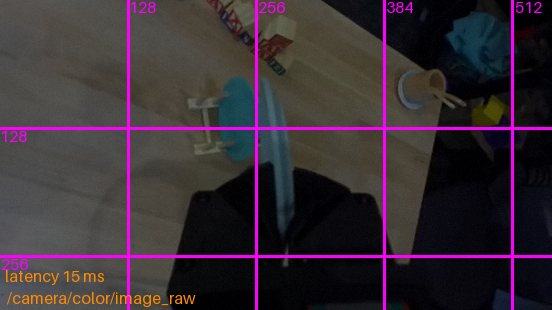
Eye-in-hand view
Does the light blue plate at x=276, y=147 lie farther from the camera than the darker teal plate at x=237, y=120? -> no
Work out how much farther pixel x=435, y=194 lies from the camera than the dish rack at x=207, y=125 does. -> 77.5 cm
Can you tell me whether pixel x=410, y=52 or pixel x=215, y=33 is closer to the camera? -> pixel x=215, y=33
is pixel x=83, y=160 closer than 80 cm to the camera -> yes
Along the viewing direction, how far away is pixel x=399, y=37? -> 187.7 cm
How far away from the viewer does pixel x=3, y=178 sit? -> 36.7 cm
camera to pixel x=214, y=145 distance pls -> 46.3 cm
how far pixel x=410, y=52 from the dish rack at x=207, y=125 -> 178.6 cm
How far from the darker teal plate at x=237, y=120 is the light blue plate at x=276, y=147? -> 26.9 cm
